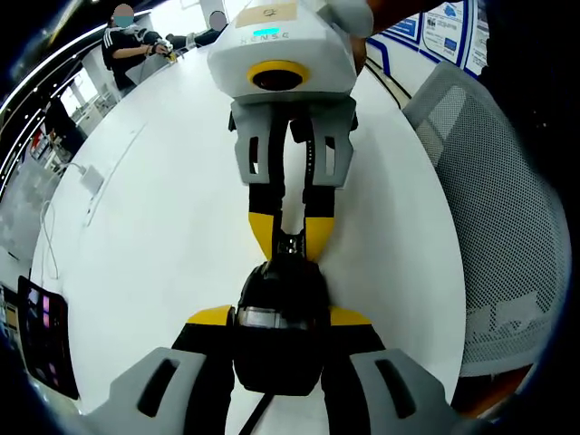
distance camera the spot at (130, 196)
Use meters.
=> 0.235
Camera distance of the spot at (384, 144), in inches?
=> 9.4
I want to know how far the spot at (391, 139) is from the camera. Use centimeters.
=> 24.4
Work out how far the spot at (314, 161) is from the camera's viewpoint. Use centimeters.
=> 13.0
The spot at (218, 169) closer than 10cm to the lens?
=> No
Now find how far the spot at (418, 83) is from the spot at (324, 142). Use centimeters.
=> 253.0
